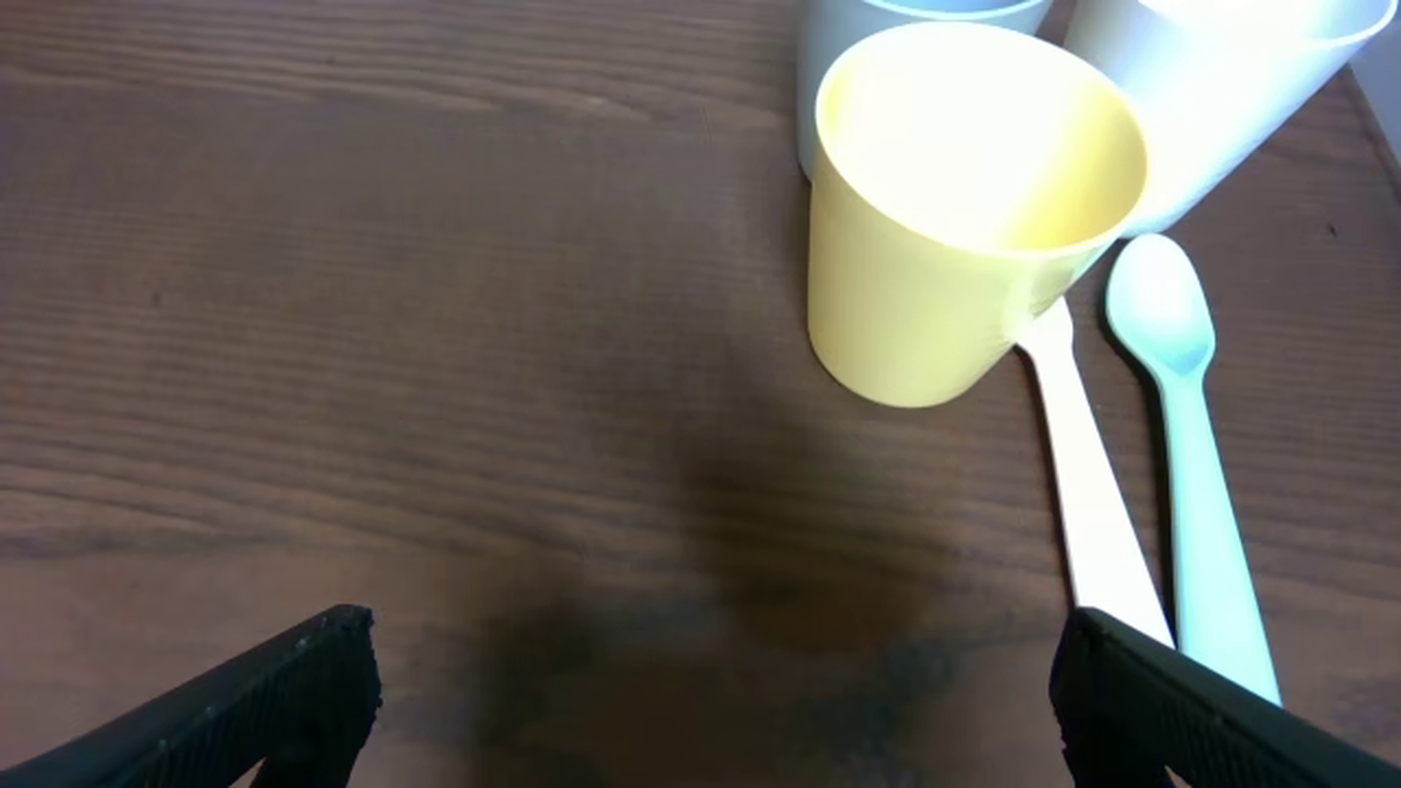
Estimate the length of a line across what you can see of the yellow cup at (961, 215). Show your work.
Real span ≈ 6.9 cm
Endpoints: (811, 215), (1128, 215)
Apparent span = 1128 - 811 = 317 px
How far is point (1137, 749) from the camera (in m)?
0.074
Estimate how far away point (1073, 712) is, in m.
0.088
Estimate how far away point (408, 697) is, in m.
0.174
